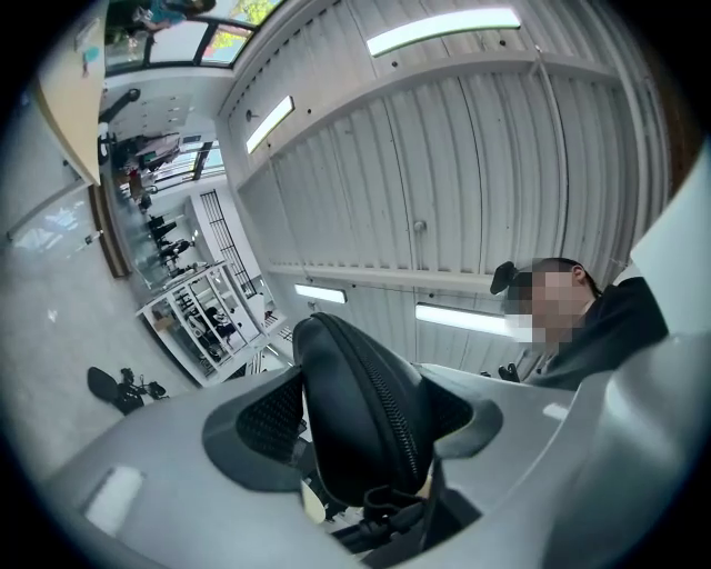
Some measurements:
From the camera's point of view, is the spot at pixel (457, 213) more than 200 cm away?
=> nope
how far past the spot at pixel (451, 262) is the spot at pixel (473, 365), depth-wise
Answer in a sentence.
=> In this image, the spot at pixel (473, 365) is behind the spot at pixel (451, 262) by roughly 42 cm.
Distance, the spot at pixel (473, 365) to the spot at pixel (451, 262)? Answer in a sentence.
=> The distance separating the spot at pixel (473, 365) and the spot at pixel (451, 262) is roughly 166 cm.
In terms of distance from the camera, by what margin does the spot at pixel (498, 345) exceed the spot at pixel (391, 145)? Answer in a sentence.
=> Depth-wise, the spot at pixel (498, 345) exceeds the spot at pixel (391, 145) by 34 cm.
Quick one: depth of the spot at pixel (228, 256)? Answer in a sentence.
=> From the viewpoint of this photo, the spot at pixel (228, 256) is 757 cm away.
If I'm looking through this camera, how far away is the spot at pixel (359, 218)? Answer in a sentence.
=> The range from the camera to the spot at pixel (359, 218) is 199 cm.
